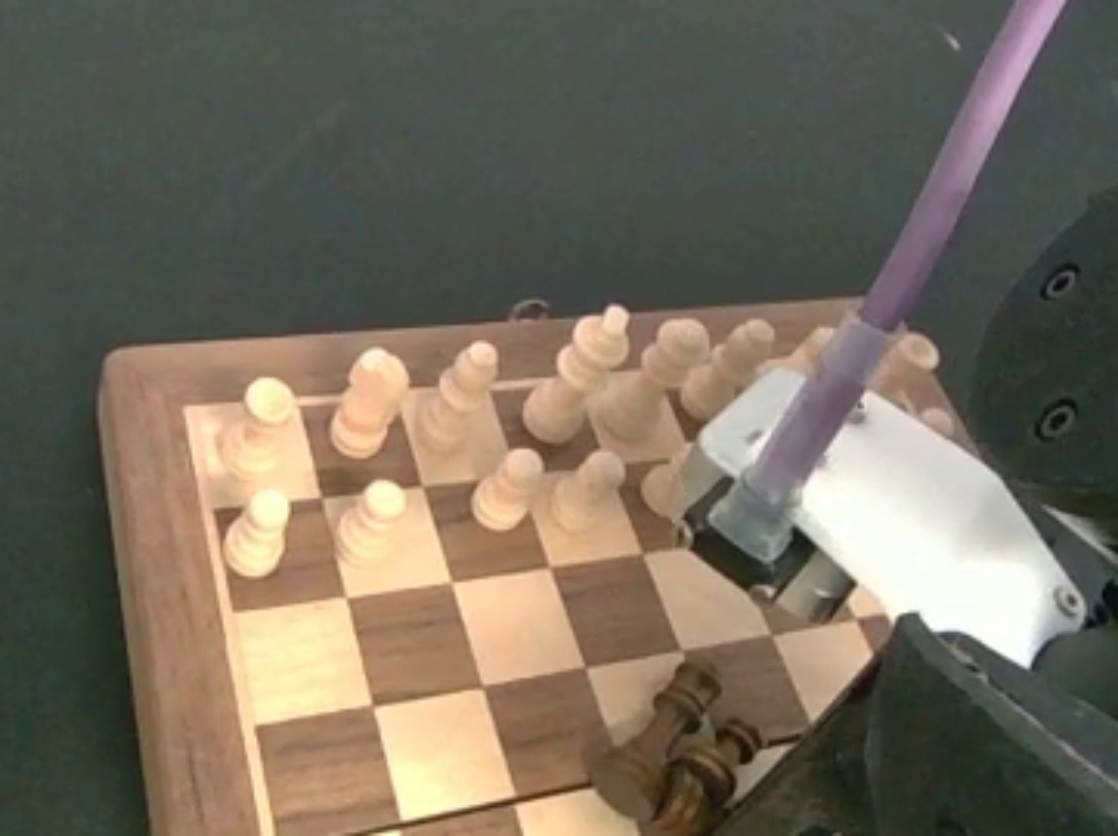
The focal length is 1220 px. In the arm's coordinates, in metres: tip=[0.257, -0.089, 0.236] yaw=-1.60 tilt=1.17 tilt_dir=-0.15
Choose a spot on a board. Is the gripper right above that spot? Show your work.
Board: at (382, 831)
Going straight down, the gripper lands: below the image
Offset right in the image: about 0.053 m
Offset up in the image: about 0.050 m
Image right, in the arm's axes = (cos(yaw), sin(yaw)) = (cos(-1.60), sin(-1.60)) = (-0.029, -1.000)
Image up, in the arm's axes = (-sin(yaw), cos(yaw)) = (1.000, -0.029)
Move = offset right * image right + offset up * image up = 0.053 * (-0.029, -1.000) + 0.050 * (1.000, -0.029) = (0.048, -0.054) m
Goal = tip + move = (0.257, -0.089) + (0.048, -0.054) = (0.305, -0.143) m
Length of the move = sqrt(0.048^2 + (-0.054)^2) = 0.072 m
Lined up (within 0.02 m)? 0.072 >= 0.02, so no
